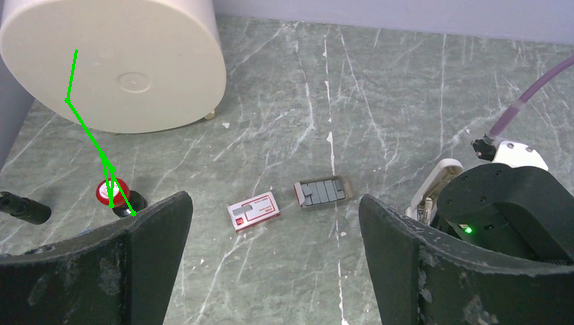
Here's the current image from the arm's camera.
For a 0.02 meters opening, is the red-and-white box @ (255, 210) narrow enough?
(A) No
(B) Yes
A
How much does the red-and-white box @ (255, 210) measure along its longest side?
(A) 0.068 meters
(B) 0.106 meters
A
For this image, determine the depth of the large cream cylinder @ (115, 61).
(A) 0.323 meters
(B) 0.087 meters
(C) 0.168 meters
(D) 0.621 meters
A
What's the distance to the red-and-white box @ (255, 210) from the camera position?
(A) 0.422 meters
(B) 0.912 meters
A
